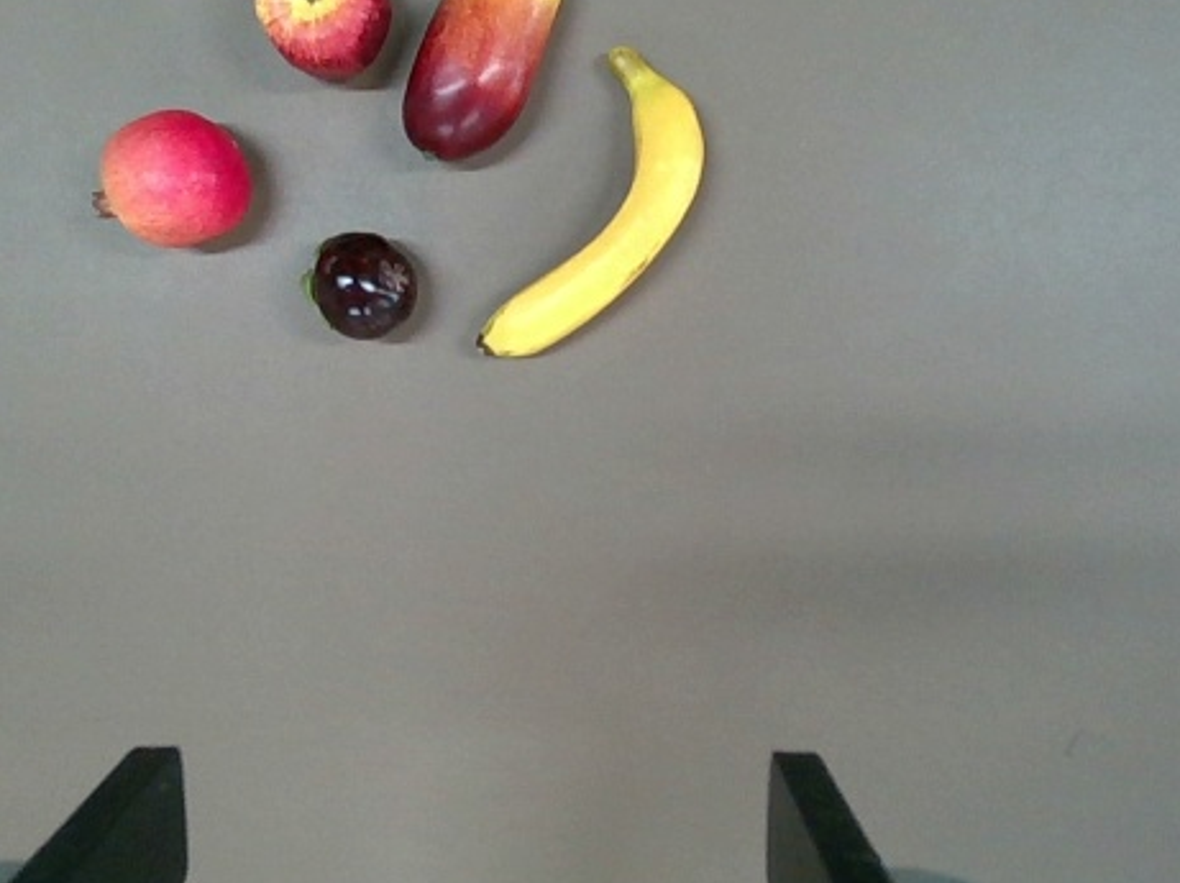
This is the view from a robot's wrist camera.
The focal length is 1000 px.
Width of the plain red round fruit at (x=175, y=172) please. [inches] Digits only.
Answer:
3.1
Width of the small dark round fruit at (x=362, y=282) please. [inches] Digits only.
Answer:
2.4
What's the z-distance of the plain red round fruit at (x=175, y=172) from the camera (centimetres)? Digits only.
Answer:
53.3
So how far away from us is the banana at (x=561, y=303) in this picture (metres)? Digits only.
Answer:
0.564
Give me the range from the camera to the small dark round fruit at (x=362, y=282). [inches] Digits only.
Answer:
21.7
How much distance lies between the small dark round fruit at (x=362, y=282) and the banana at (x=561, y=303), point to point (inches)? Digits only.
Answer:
4.4
